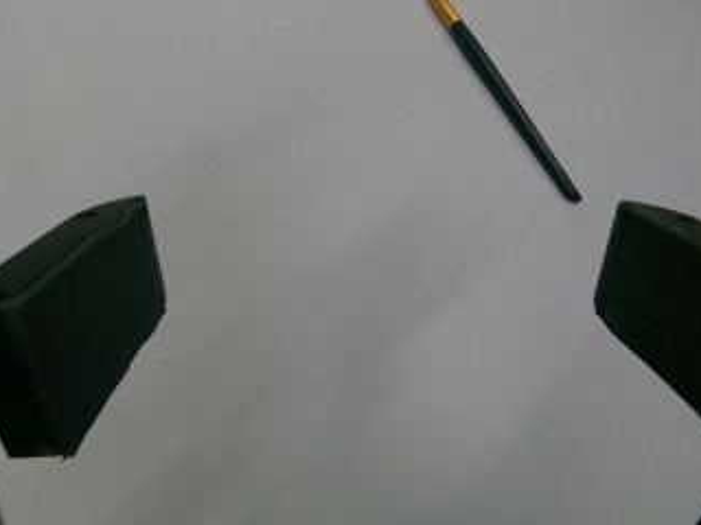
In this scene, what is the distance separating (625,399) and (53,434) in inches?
7.15

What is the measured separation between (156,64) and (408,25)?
0.12m

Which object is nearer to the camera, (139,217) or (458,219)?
(139,217)

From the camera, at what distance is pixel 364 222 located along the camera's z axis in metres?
0.19

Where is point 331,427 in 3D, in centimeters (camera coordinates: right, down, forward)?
(-0.6, 5.6, 16.0)

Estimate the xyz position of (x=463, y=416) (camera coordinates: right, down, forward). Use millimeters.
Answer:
(40, 54, 166)

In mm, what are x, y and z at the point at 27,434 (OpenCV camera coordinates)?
(-43, 23, 63)

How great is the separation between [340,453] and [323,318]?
47 millimetres

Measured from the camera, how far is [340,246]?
0.618 ft

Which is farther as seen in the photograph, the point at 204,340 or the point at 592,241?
the point at 592,241

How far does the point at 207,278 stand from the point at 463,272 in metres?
0.10

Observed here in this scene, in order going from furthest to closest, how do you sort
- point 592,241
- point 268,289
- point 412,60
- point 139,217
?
point 412,60
point 592,241
point 268,289
point 139,217

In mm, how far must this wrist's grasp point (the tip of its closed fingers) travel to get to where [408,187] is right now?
100

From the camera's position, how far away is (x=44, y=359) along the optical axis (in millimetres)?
62

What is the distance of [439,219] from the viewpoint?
0.647 ft

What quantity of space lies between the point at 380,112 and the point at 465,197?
0.06 m

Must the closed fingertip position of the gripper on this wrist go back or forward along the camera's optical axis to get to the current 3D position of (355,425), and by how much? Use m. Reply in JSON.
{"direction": "forward", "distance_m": 0.054}

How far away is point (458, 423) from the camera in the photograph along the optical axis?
0.17m

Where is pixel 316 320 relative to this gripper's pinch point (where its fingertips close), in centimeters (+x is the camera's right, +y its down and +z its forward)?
(-1.8, 2.6, 6.8)

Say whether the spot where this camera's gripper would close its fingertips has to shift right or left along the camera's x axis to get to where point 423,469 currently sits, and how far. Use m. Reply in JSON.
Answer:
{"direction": "right", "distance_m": 0.019}

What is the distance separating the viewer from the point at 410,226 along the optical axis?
0.20 metres

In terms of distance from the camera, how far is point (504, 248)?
19.5cm

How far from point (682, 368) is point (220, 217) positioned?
0.16 meters

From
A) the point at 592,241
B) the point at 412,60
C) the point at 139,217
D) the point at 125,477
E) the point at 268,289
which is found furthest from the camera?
the point at 412,60

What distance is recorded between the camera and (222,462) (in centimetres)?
15.3

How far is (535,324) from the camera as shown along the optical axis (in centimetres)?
18.2

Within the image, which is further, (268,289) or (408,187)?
(408,187)
